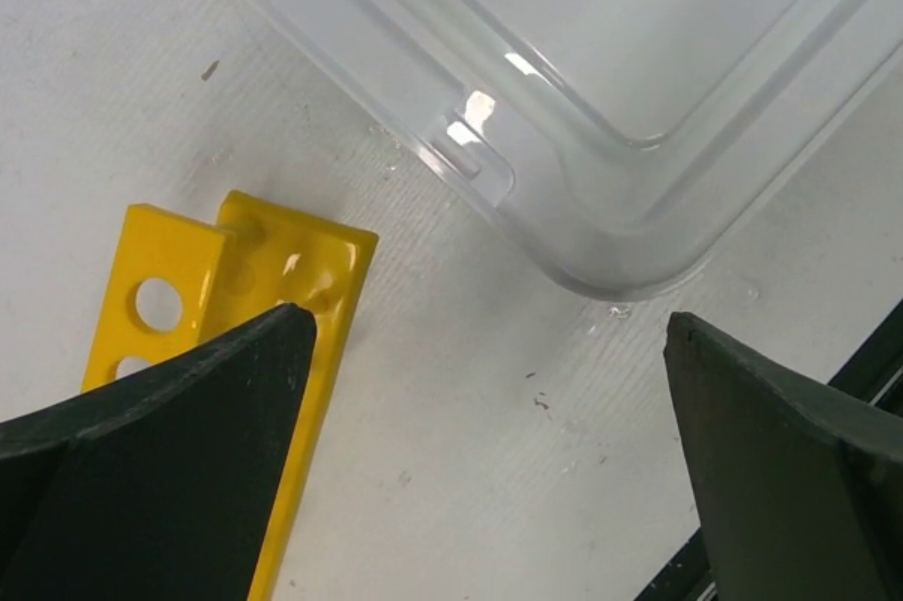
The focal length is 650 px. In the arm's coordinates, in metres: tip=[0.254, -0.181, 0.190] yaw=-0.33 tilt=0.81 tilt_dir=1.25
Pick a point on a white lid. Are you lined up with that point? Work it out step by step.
White lid: pixel (611, 57)
Spot straight below the gripper: (504, 257)
Gap right in the image ≈ 0.031 m
Gap up in the image ≈ 0.064 m
Image right, in the arm's axes = (cos(yaw), sin(yaw)) = (cos(-0.33), sin(-0.33)) = (0.946, -0.324)
Image up, in the arm's axes = (-sin(yaw), cos(yaw)) = (0.324, 0.946)
Move = gap right × image right + gap up × image up = 0.031 × (0.946, -0.324) + 0.064 × (0.324, 0.946) = (0.050, 0.051) m
Target = tip + move = (0.254, -0.181) + (0.050, 0.051) = (0.304, -0.130) m
Length of the move = √(0.050² + 0.051²) = 0.071 m
Lined up (within 0.02 m)? 0.071 ≥ 0.02, so no
